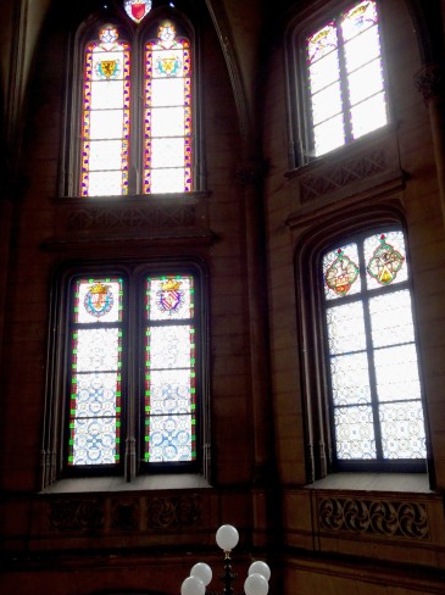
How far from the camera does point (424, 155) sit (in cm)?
720

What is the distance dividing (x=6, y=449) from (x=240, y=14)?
715 centimetres

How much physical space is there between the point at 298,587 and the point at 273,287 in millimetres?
3769

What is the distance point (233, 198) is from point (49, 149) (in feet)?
9.83

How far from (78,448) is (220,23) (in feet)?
21.3

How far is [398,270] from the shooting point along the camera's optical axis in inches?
299

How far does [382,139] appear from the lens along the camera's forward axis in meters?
7.74

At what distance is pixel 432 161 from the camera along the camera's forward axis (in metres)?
7.11

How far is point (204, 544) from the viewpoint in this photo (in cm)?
805

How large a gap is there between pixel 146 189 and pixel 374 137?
3702 millimetres

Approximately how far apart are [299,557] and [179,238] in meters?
4.56

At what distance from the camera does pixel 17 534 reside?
8.27 meters

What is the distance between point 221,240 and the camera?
30.2ft

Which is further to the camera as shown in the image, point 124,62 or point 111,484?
point 124,62

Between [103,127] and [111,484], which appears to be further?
[103,127]

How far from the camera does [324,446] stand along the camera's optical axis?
311 inches

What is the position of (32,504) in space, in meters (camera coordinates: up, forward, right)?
(-2.69, 8.36, -2.47)

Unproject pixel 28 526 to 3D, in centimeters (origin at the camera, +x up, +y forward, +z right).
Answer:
(-294, 828, -249)

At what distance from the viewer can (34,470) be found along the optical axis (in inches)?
335

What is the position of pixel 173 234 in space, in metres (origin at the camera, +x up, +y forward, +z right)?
(0.93, 9.28, -0.72)
